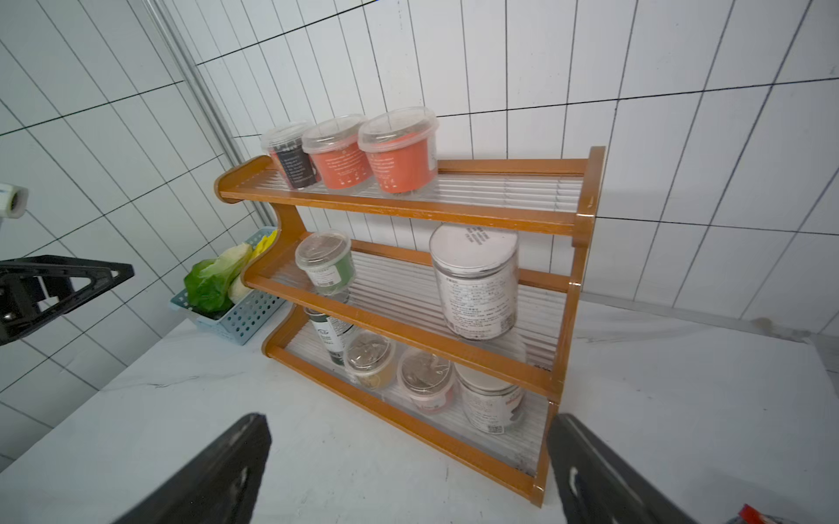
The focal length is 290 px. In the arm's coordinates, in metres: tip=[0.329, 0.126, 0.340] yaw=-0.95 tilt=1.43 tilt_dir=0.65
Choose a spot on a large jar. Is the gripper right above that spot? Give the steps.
Large jar: at (473, 253)
Going straight down, the gripper lands: below the picture
Gap right in the picture ≈ 0.048 m
Gap up in the picture ≈ 0.175 m
Picture right, in the arm's axes = (cos(yaw), sin(yaw)) = (cos(-0.95), sin(-0.95)) = (0.582, -0.813)
Picture up, in the arm's axes = (-sin(yaw), cos(yaw)) = (0.813, 0.582)
Move = gap right × picture right + gap up × picture up = 0.048 × (0.582, -0.813) + 0.175 × (0.813, 0.582) = (0.170, 0.063) m
Target = tip + move = (0.329, 0.126) + (0.170, 0.063) = (0.499, 0.189) m
Length of the move = √(0.170² + 0.063²) = 0.181 m
Lined up (within 0.02 m)? 0.181 ≥ 0.02, so no
